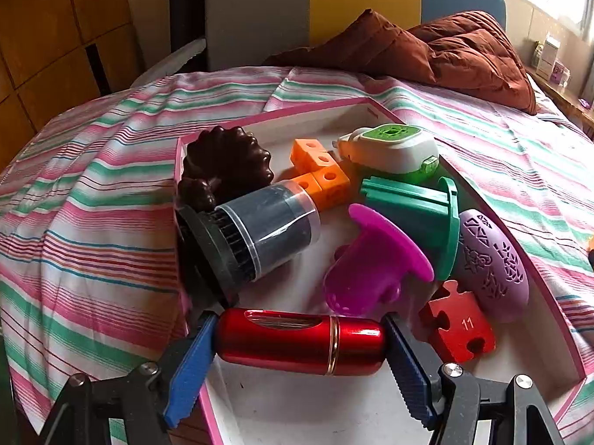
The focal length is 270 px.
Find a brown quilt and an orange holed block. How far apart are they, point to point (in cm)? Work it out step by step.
Brown quilt: pixel (465, 53), depth ≈ 31.5 cm
Orange holed block: pixel (309, 157), depth ≈ 18.5 cm
Offset across the image ≈ 39.6 cm
Depth offset = 31.5 − 18.5 = 13.0 cm
Straight-line distance = √(offset across the image² + depth offset²) = √(39.6² + 13.0²) = 41.7 cm
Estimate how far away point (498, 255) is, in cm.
12.2
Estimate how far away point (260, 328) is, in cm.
10.0
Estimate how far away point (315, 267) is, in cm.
15.9
